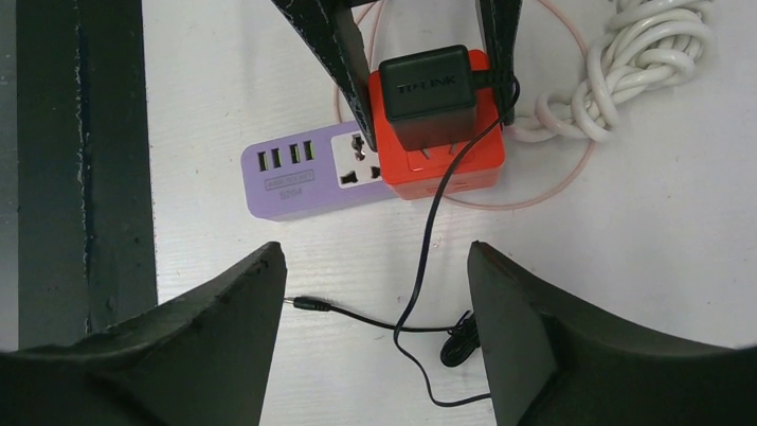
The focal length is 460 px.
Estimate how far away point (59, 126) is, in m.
0.380
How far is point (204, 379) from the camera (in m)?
0.081
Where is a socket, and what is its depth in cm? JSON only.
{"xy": [310, 172], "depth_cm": 28.7}
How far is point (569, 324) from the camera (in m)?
0.080
